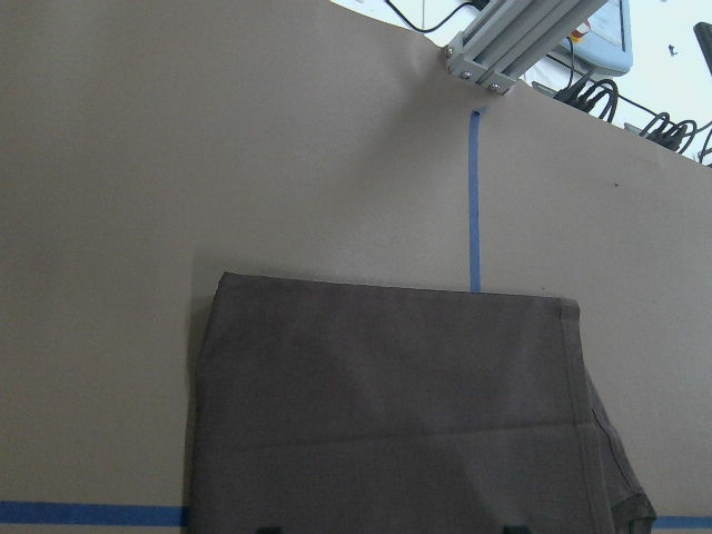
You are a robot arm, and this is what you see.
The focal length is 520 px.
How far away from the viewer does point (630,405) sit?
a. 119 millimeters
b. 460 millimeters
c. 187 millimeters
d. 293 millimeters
b
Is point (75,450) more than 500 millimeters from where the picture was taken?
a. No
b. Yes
a
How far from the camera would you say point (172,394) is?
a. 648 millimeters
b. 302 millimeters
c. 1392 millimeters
b
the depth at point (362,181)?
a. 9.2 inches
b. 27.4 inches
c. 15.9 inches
c
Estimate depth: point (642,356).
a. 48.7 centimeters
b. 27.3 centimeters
a
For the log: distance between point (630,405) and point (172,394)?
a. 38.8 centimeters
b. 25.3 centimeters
a
